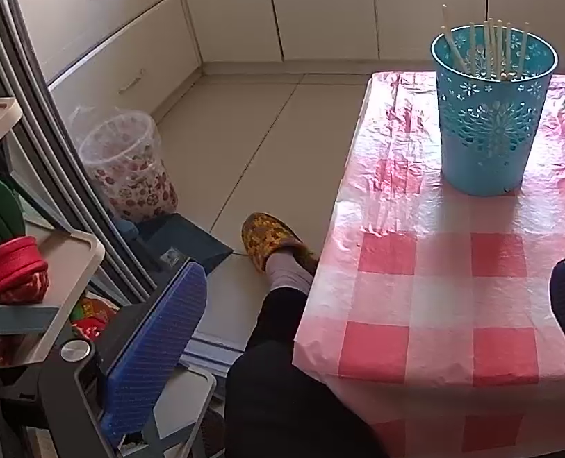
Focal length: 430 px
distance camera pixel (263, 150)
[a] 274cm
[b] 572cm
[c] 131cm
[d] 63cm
c
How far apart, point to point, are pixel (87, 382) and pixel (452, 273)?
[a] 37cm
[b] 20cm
a
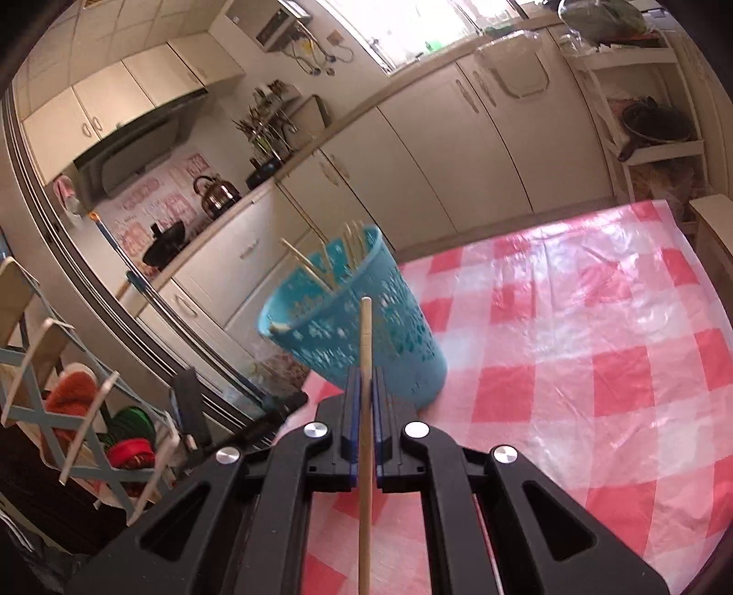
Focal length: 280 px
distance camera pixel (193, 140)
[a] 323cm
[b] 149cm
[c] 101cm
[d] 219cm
b
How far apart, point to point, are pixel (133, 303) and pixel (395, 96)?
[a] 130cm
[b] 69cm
a
